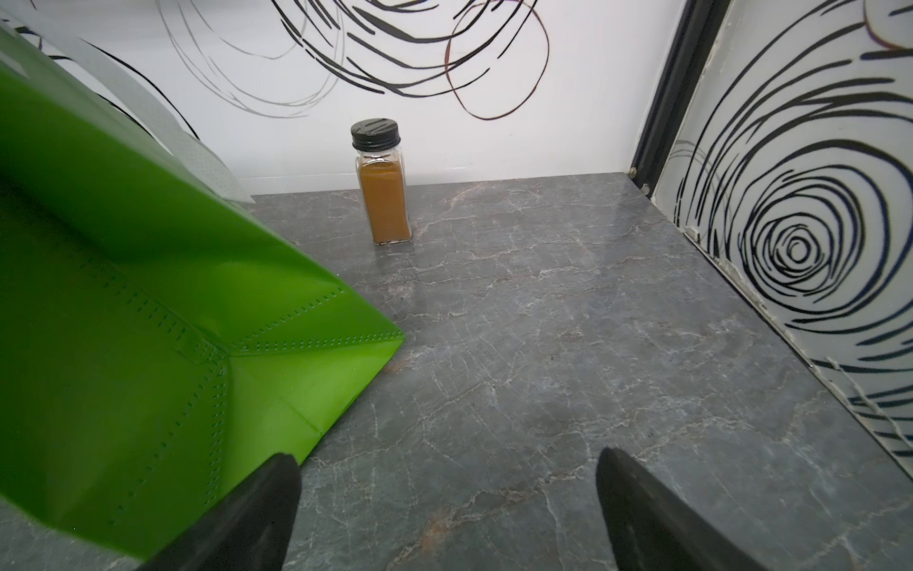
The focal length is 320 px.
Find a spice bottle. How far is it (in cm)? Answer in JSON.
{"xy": [375, 133], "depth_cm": 27.2}
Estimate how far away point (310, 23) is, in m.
0.362
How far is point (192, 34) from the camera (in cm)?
36.8
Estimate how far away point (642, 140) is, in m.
0.432
